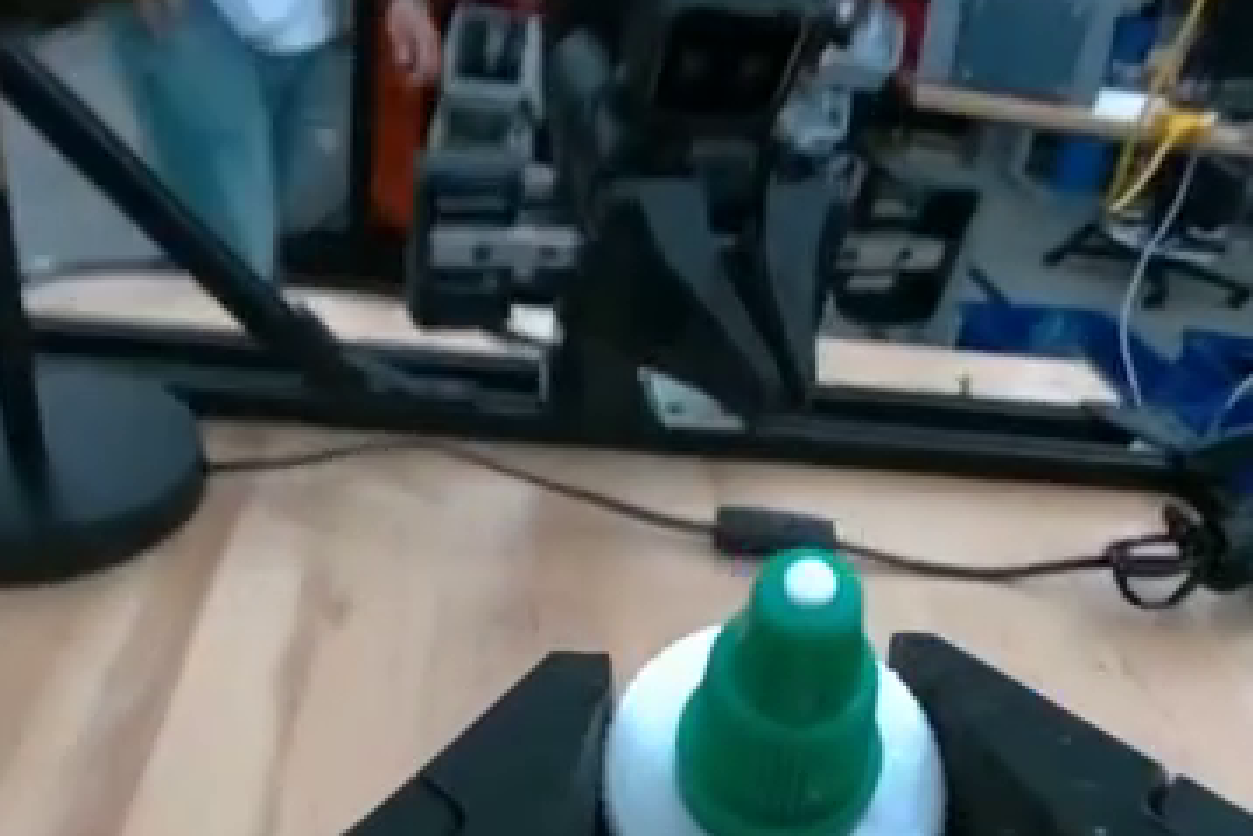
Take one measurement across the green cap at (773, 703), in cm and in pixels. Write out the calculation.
Actual size ~ 1.4 cm
Endpoints: (687, 703), (876, 703)
Apparent size = 876 - 687 = 189 px
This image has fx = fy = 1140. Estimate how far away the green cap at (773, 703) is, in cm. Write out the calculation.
Distance from the camera = focal length * actual size / apparent size = 1140 * 1.4 / 189 = 8.4 cm
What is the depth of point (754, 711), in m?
0.08
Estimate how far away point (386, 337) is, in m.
0.69
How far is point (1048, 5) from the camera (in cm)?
198.7
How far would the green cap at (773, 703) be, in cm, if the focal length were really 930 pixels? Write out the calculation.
Distance from the camera = focal length * actual size / apparent size = 930 * 1.4 / 189 = 6.9 cm
